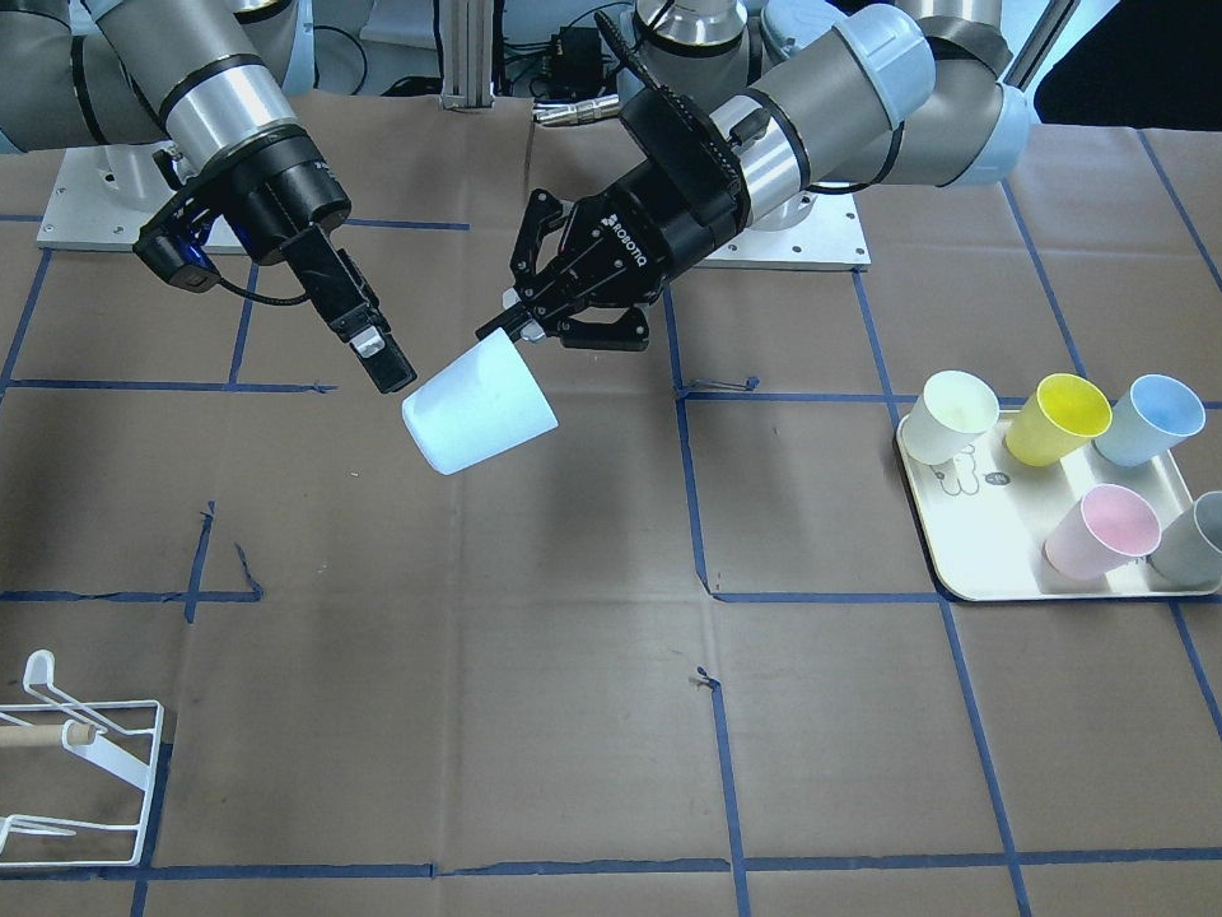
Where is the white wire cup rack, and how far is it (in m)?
(51, 780), 0.750 m
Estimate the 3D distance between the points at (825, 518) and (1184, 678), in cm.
36.0
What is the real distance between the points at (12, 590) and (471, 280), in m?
0.58
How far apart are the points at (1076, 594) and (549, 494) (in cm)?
53.4
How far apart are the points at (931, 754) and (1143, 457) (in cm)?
42.8
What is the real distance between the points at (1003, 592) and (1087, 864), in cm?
24.4
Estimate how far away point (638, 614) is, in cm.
85.3
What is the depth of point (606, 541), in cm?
88.9
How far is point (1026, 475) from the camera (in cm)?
94.7
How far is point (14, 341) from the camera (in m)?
0.98
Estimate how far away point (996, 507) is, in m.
0.93
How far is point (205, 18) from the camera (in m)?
0.54
